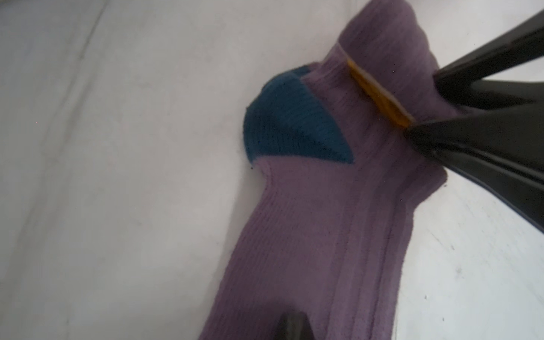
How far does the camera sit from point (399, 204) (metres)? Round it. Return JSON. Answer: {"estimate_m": 0.12}
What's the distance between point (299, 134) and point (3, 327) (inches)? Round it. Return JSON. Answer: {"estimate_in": 4}
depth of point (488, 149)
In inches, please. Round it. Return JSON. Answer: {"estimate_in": 3}
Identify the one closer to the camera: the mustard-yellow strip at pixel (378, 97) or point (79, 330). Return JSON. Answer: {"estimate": "point (79, 330)"}
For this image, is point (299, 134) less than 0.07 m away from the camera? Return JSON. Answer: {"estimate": false}
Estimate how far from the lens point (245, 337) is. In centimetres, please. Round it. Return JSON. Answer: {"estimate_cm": 9}
